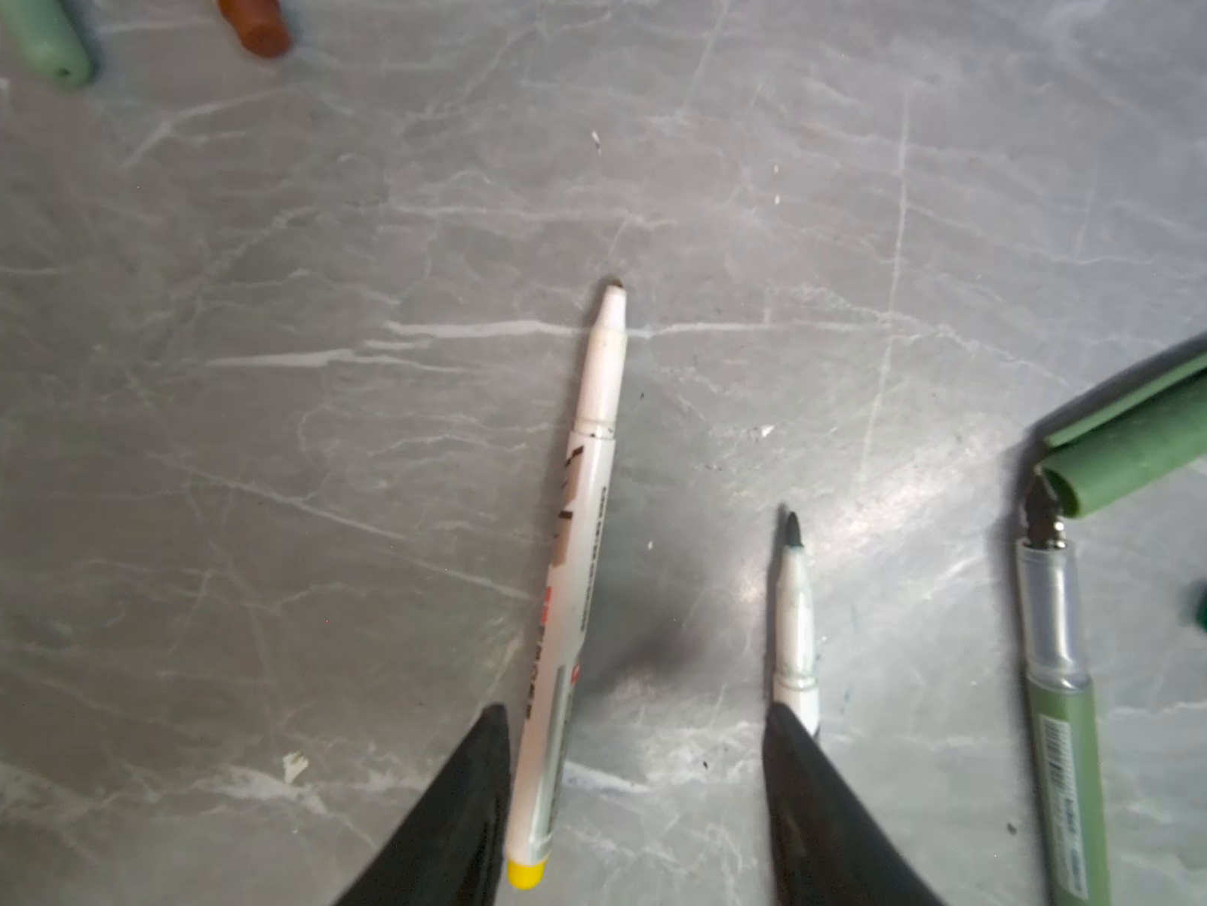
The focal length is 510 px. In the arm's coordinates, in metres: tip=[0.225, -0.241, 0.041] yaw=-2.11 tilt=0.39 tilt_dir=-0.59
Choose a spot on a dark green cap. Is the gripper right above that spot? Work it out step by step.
Dark green cap: at (1186, 424)
Where the gripper would land: (639, 661)
Error right in the picture ≈ 0.114 m
Error up in the picture ≈ 0.053 m
Picture right, in the arm's axes = (cos(yaw), sin(yaw)) = (cos(-2.11), sin(-2.11)) = (-0.513, -0.858)
Picture up, in the arm's axes = (-sin(yaw), cos(yaw)) = (0.858, -0.513)
Move = error right × picture right + error up × picture up = 0.114 × (-0.513, -0.858) + 0.053 × (0.858, -0.513) = (-0.013, -0.125) m
Target = tip + move = (0.225, -0.241) + (-0.013, -0.125) = (0.212, -0.366) m
Length of the move = √((-0.013)² + (-0.125)²) = 0.126 m
Lined up (within 0.02 m)? 0.126 ≥ 0.02, so no
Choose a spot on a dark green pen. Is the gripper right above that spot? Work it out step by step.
Dark green pen: at (1060, 705)
Where the gripper would land: (639, 661)
Error right in the picture ≈ 0.094 m
Error up in the picture ≈ -0.005 m
Picture right, in the arm's axes = (cos(yaw), sin(yaw)) = (cos(-2.11), sin(-2.11)) = (-0.513, -0.858)
Picture up, in the arm's axes = (-sin(yaw), cos(yaw)) = (0.858, -0.513)
Move = error right × picture right + error up × picture up = 0.094 × (-0.513, -0.858) + (-0.005) × (0.858, -0.513) = (-0.053, -0.078) m
Target = tip + move = (0.225, -0.241) + (-0.053, -0.078) = (0.172, -0.319) m
Length of the move = √((-0.053)² + (-0.078)²) = 0.094 m
Lined up (within 0.02 m)? 0.094 ≥ 0.02, so no
